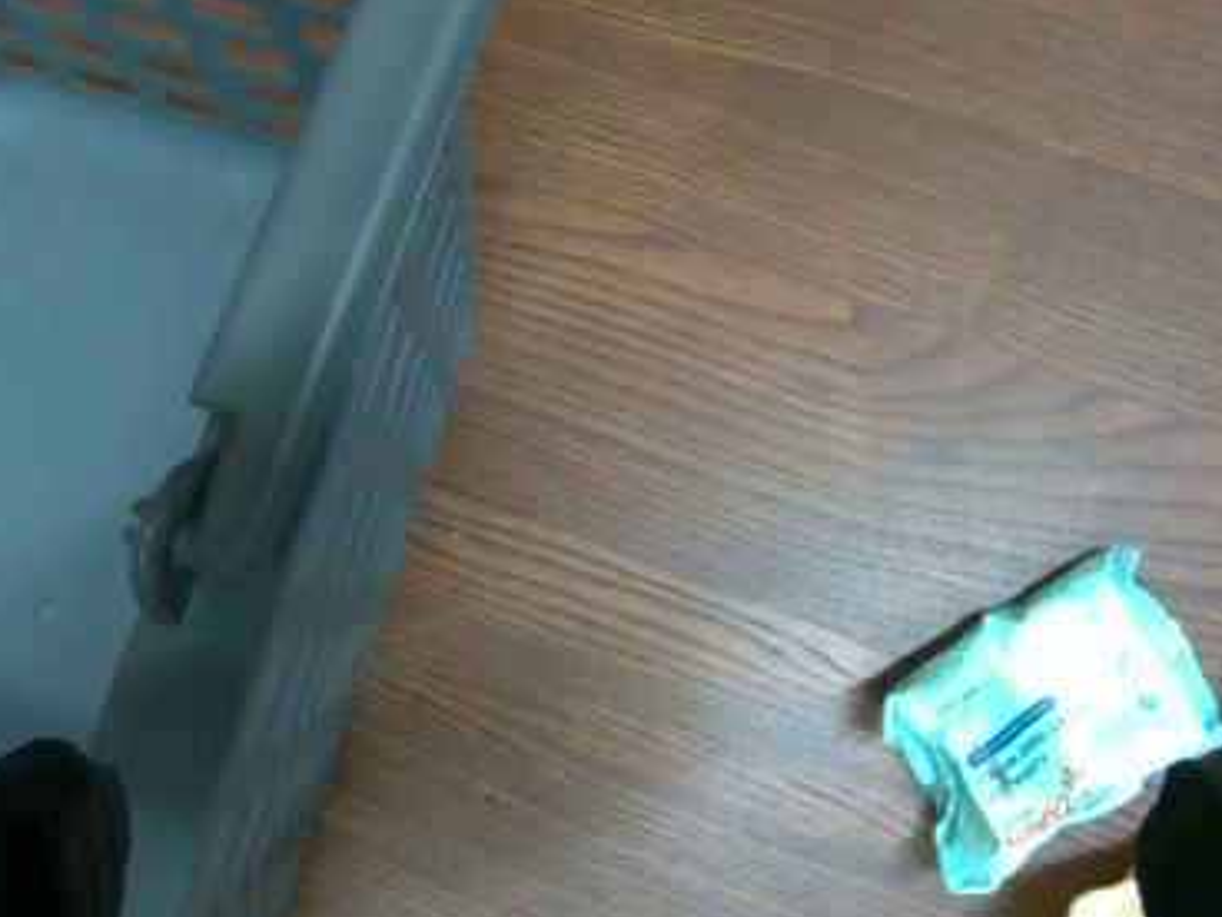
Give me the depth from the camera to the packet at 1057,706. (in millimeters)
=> 367 millimeters
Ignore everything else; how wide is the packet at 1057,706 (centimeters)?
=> 10.3 centimeters
